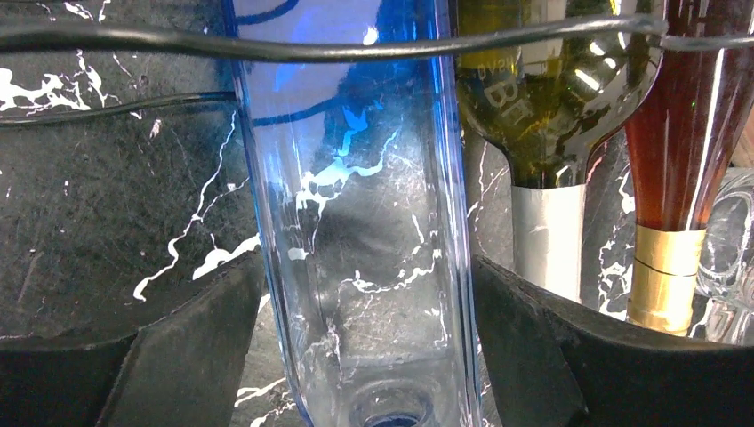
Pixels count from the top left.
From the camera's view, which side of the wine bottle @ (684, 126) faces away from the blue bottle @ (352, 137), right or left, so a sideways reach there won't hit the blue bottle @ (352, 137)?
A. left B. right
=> B
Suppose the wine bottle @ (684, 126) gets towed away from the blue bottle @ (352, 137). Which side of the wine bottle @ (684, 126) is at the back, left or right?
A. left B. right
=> A
